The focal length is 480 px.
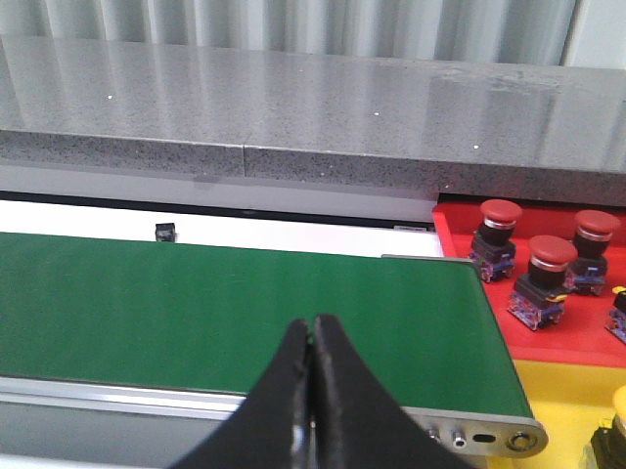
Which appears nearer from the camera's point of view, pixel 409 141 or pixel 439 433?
pixel 439 433

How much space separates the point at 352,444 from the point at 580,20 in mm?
1053

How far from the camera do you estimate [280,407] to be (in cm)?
7.5

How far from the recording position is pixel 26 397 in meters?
0.279

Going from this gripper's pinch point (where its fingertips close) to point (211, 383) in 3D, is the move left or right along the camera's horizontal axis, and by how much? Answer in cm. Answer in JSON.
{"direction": "left", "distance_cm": 5.9}

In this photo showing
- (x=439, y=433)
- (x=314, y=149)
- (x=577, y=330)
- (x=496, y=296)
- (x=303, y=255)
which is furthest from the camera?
(x=314, y=149)

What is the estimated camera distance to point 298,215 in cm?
59.0

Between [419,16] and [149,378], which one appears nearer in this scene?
[149,378]

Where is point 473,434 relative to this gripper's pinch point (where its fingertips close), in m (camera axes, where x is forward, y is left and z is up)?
(0.145, -0.085, -0.082)

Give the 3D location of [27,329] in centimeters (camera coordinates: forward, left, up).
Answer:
(31.0, 18.0, -6.8)

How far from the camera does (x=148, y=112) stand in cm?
62.2

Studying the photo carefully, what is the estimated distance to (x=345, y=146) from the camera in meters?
0.544

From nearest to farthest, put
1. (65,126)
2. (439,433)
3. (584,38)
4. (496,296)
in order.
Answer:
(439,433), (496,296), (65,126), (584,38)

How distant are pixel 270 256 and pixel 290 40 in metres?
0.792

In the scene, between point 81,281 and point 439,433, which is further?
point 81,281

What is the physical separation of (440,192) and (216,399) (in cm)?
36.3

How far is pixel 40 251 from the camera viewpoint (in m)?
0.386

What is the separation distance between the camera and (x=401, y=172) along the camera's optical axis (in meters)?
0.527

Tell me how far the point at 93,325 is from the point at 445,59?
0.916 m

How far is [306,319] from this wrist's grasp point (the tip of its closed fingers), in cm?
21.2

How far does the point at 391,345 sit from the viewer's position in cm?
30.6

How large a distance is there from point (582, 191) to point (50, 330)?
0.508 metres

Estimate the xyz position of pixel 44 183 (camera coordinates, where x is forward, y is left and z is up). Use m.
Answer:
(0.598, 0.327, 0.049)

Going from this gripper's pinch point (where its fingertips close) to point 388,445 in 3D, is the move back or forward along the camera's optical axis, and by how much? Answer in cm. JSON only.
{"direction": "back", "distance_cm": 5.2}

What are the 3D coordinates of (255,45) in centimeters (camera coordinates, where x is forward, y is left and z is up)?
(104.4, 11.6, 38.4)

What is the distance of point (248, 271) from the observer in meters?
0.373

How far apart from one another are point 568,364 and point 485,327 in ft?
0.255
